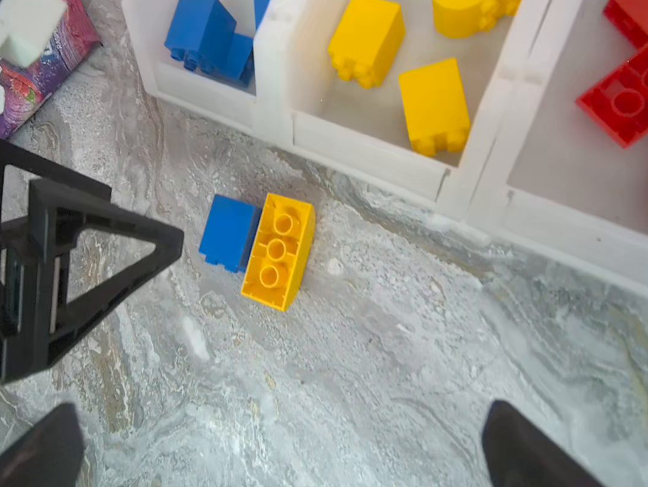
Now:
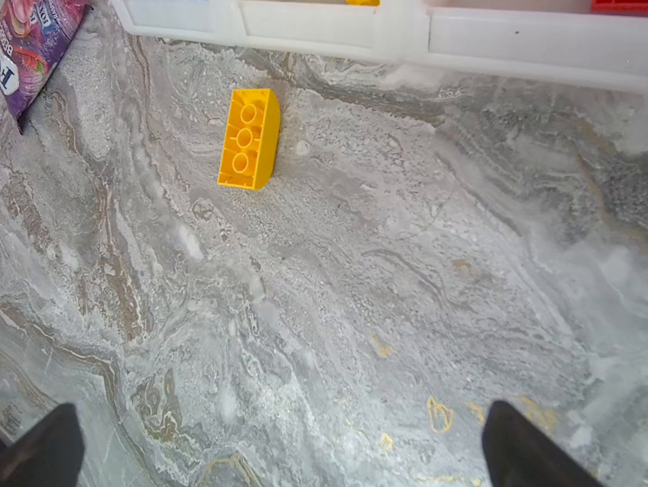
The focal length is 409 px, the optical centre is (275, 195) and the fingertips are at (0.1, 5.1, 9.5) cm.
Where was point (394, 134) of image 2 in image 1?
[438, 279]
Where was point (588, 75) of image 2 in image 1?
out of view
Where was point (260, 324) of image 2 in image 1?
[269, 449]
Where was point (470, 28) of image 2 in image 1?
[550, 220]
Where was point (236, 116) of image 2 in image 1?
[268, 222]
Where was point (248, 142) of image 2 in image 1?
[280, 255]
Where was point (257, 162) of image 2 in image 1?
[289, 280]
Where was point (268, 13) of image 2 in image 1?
[323, 132]
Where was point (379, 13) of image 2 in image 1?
[453, 176]
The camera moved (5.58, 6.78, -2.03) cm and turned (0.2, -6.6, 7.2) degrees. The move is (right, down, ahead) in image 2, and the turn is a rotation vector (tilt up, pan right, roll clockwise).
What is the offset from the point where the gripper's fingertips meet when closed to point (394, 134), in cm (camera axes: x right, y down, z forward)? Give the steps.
Match in image 1: (438, 279)
Lens distortion: small, but non-square pixels can throw off triangulation
Estimated depth ≈ 25.0 cm
Right of the camera ≈ 7.3 cm
Down from the camera ≈ -3.4 cm
Offset = (right, down, depth) − fingertips = (7.3, -3.4, 25.0) − (0.1, 5.1, 9.5) = (7.2, -8.5, 15.5) cm
If I closed now, would that point be between the fingertips? no
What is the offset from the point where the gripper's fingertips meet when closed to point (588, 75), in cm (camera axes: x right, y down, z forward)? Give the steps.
Match in image 1: out of view, so can't triangulate
Estimated depth ≈ 17.7 cm
Right of the camera ≈ 13.6 cm
Down from the camera ≈ -4.8 cm
Offset = (right, down, depth) − fingertips = (13.6, -4.8, 17.7) − (0.1, 5.1, 9.5) = (13.5, -9.9, 8.2) cm
If I closed now, would that point be between the fingertips? no
